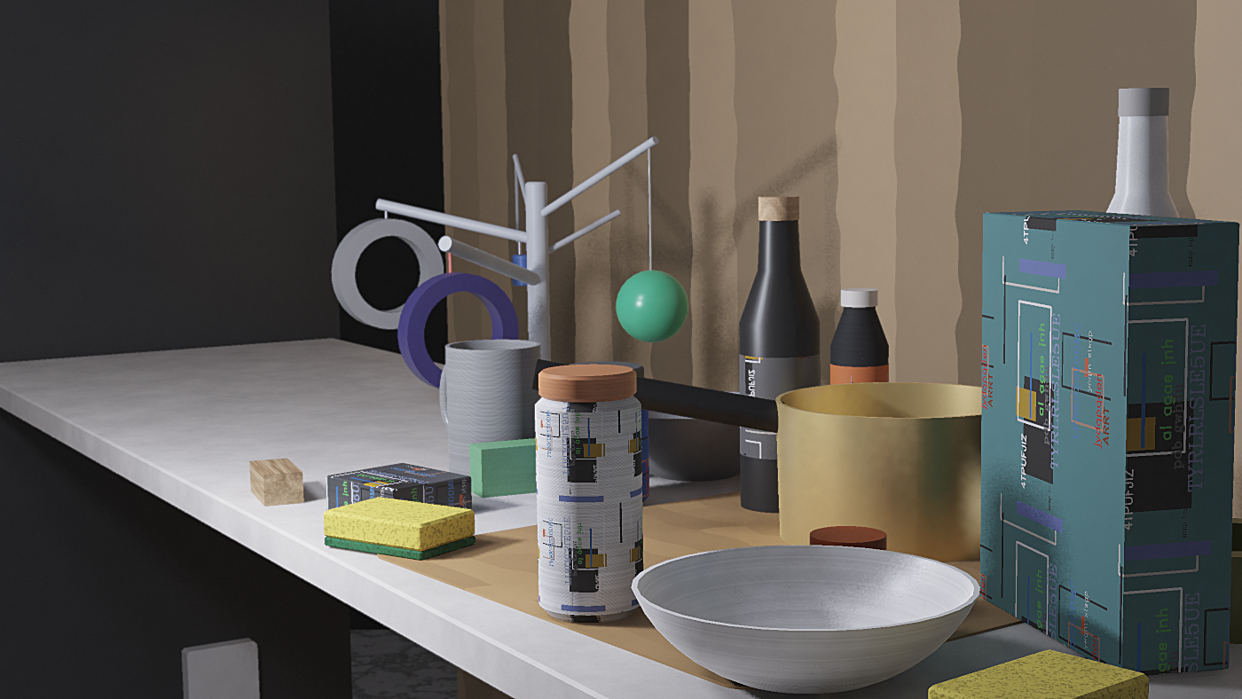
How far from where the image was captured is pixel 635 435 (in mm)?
1030

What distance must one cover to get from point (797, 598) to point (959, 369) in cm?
73.8

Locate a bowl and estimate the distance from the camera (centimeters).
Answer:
[805, 602], 99.9 centimeters

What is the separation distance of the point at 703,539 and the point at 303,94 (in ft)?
4.746

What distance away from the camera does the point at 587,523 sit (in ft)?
3.344

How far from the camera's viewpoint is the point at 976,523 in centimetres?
116.9

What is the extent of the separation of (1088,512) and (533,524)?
48.0 centimetres

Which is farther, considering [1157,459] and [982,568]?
[982,568]

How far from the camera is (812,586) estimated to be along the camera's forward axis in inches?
39.56

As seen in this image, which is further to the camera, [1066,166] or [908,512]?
[1066,166]

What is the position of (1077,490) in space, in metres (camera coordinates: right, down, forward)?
(0.240, 0.074, 0.948)

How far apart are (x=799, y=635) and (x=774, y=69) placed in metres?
1.159

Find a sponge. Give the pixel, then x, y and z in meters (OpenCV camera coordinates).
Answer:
(399, 528), at (-0.147, 0.119, 1.197)

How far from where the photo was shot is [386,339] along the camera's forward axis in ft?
13.919

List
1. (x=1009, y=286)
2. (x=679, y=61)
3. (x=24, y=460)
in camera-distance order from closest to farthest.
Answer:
(x=1009, y=286), (x=679, y=61), (x=24, y=460)

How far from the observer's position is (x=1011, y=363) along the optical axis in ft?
3.341

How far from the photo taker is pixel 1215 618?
919 mm

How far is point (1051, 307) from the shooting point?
0.968 m

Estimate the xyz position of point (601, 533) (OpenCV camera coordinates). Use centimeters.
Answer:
(-1.1, 10.4, 102.1)
